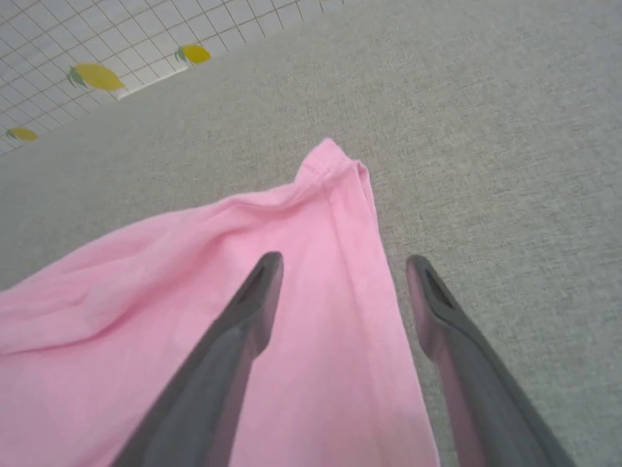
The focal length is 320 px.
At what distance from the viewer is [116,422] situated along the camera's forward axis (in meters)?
0.146

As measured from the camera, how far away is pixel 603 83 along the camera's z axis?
0.143 meters

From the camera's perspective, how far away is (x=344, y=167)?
15.8 centimetres

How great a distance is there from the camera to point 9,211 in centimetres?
29.7

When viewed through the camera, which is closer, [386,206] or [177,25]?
[386,206]

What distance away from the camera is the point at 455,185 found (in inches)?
5.73

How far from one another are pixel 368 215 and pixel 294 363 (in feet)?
0.236

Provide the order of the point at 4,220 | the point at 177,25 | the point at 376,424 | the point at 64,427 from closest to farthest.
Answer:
the point at 376,424 → the point at 64,427 → the point at 4,220 → the point at 177,25

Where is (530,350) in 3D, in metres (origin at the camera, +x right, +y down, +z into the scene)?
(0.078, 0.042, 0.108)

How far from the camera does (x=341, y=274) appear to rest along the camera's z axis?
0.459 feet

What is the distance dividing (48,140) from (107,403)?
0.329 m

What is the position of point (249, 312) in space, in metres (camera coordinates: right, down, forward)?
(-0.015, 0.019, 0.080)

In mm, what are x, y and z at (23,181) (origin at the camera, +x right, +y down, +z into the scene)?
(-279, -51, 320)

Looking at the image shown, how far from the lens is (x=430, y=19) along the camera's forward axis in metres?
0.217

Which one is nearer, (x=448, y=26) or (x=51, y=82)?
(x=448, y=26)

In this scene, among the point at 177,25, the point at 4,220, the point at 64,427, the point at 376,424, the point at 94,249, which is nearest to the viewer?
the point at 376,424

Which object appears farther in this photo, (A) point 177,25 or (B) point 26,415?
(A) point 177,25

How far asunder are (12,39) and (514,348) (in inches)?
42.43

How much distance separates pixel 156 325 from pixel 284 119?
14.4 cm

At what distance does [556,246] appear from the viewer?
11.8 cm

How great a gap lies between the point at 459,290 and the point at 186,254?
0.129 metres

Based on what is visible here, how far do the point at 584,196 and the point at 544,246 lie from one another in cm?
2.9

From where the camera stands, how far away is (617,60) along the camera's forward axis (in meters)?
0.147
